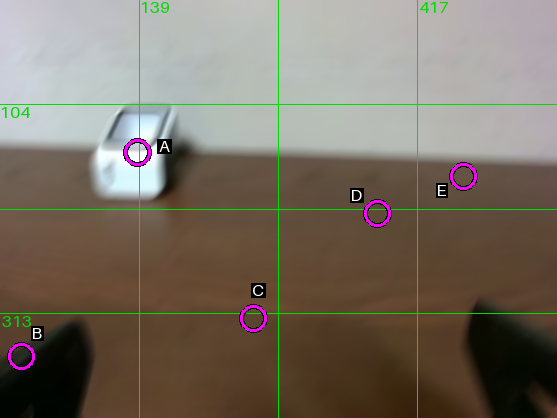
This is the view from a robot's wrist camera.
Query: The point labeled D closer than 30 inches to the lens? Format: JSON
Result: {"value": true}
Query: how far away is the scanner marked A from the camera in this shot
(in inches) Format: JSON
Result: {"value_in": 18.2}
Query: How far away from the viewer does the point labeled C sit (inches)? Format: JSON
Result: {"value_in": 12.5}
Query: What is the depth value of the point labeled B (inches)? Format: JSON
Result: {"value_in": 2.9}
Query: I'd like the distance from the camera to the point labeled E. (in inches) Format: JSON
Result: {"value_in": 21.6}
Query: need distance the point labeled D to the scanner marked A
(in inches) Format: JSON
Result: {"value_in": 12.0}
